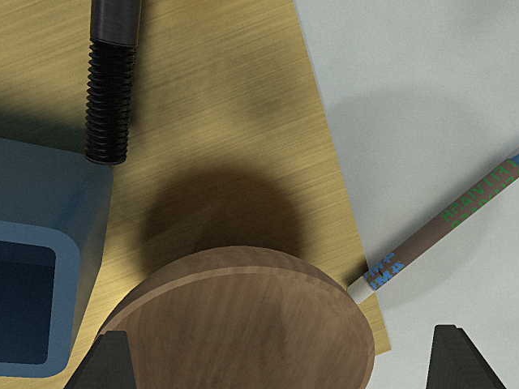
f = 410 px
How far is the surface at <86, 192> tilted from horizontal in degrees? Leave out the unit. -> 90
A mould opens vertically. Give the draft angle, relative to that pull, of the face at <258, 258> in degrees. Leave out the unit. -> 9
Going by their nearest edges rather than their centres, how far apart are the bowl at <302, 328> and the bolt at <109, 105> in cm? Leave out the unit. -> 4
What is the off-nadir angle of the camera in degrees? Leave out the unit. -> 28
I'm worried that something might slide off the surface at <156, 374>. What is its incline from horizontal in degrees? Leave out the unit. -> 53
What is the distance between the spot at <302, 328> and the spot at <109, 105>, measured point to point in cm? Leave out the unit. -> 15
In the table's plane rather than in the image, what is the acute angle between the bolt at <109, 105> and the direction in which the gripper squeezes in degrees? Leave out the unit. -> 75
